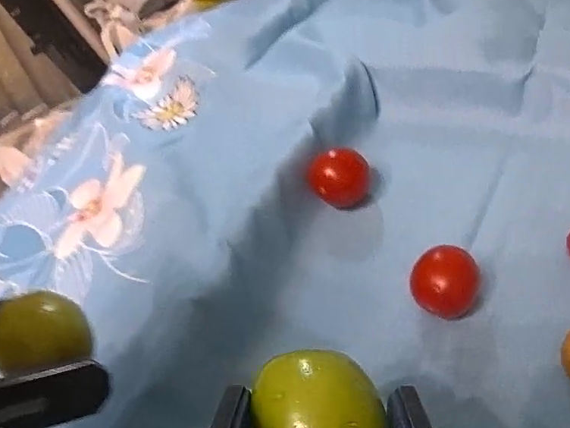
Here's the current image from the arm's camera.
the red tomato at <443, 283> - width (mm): 27
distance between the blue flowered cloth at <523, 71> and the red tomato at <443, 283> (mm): 153
